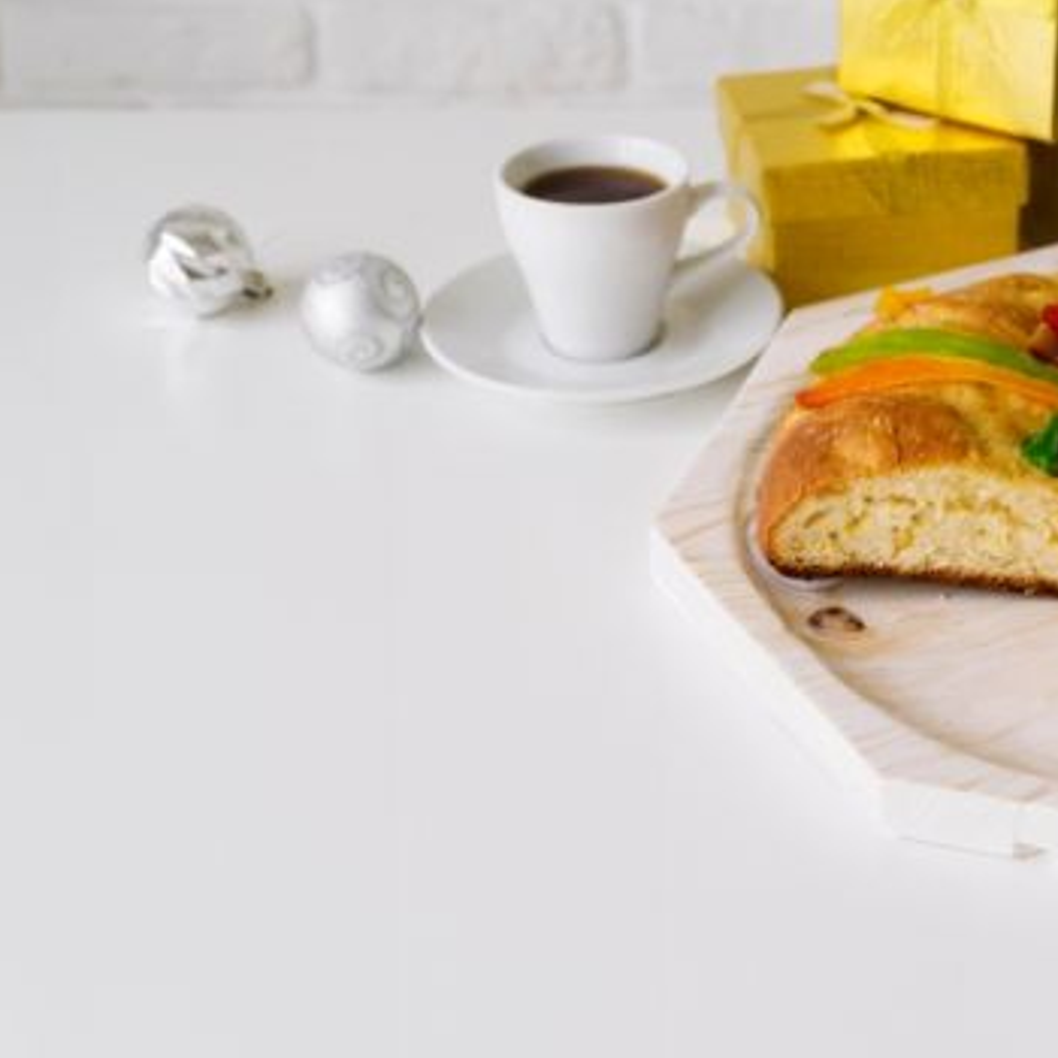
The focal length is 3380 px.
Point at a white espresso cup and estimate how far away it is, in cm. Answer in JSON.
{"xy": [606, 243], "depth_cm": 115.2}
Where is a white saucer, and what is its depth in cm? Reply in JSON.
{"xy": [530, 367], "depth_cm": 118.1}
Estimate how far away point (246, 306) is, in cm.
125.3
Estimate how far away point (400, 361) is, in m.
1.209
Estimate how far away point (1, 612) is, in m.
1.061
